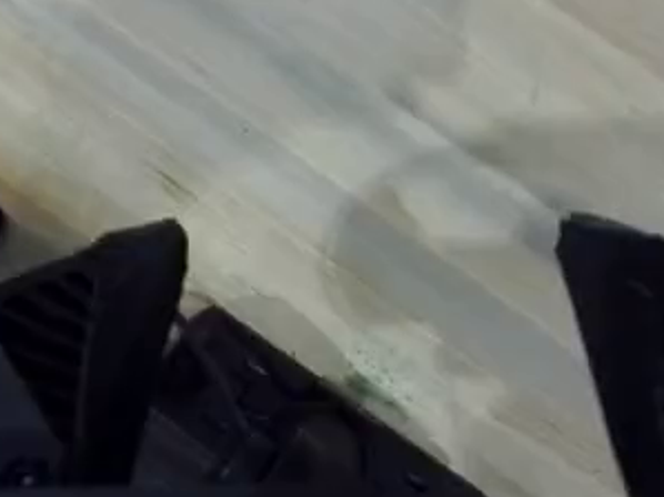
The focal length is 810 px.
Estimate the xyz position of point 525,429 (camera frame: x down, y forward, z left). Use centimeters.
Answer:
(10.1, 46.0, -10.9)

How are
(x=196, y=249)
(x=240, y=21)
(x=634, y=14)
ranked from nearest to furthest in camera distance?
(x=634, y=14) < (x=240, y=21) < (x=196, y=249)

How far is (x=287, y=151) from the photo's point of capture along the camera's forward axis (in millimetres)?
449

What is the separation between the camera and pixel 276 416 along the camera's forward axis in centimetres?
45.8

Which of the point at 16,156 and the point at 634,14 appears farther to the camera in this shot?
the point at 16,156

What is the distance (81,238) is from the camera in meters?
0.478

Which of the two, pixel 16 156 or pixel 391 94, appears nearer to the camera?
pixel 391 94

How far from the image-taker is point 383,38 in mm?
428

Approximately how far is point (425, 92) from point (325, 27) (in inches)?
2.53

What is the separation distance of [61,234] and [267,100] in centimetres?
14.6

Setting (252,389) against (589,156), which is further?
(252,389)

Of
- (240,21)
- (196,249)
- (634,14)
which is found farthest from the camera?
(196,249)

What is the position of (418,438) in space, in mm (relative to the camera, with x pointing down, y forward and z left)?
(108, 471, -50)

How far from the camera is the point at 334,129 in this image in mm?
442

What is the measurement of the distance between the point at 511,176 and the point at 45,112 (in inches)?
10.42

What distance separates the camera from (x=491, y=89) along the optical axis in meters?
0.424

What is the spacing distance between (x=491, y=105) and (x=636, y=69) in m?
0.076

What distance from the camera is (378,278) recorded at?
1.494 feet

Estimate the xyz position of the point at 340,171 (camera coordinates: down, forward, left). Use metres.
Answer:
(-0.043, 0.446, -0.005)

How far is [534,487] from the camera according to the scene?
466mm

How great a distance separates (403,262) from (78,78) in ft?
0.688

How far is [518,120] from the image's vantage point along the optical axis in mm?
426

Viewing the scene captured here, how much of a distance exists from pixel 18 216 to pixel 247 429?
182mm
